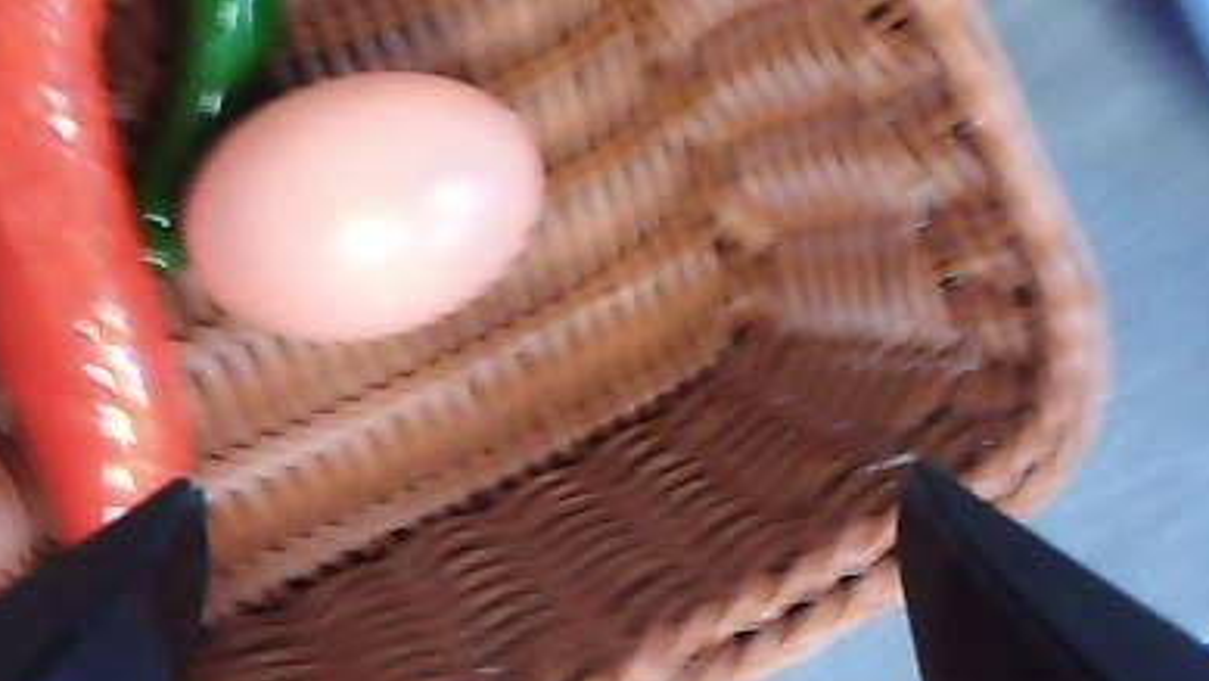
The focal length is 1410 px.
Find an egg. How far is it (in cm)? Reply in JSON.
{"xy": [371, 200], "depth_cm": 22.3}
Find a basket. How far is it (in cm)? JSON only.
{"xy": [517, 530], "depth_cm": 25.3}
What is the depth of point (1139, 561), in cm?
31.2
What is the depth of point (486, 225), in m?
0.23
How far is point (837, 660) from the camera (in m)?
0.29
